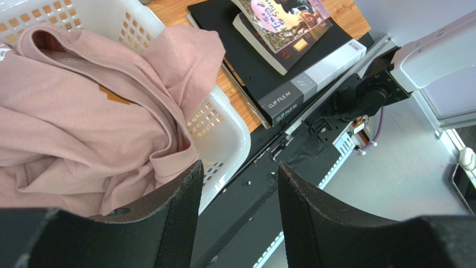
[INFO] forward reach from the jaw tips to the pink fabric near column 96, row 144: 6.2 cm.
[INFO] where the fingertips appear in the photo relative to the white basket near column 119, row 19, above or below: Below.
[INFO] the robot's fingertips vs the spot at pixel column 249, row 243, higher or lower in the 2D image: Higher.
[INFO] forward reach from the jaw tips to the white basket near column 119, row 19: 19.9 cm.
